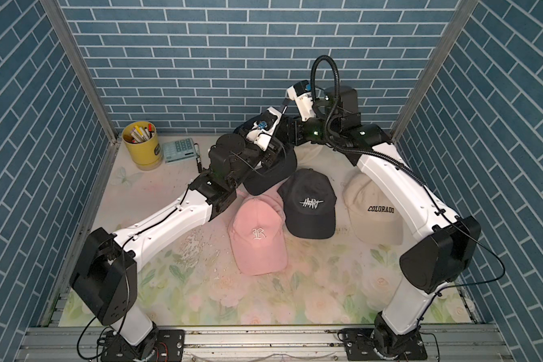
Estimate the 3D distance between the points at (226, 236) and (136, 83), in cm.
63.5
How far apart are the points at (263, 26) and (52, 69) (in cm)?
64.8
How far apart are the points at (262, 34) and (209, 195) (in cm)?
59.9
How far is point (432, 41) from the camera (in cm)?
96.3
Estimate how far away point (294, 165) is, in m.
0.873
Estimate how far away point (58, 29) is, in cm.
89.5
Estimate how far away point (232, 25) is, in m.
0.916
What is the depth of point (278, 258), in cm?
89.8
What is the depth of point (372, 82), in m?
1.085
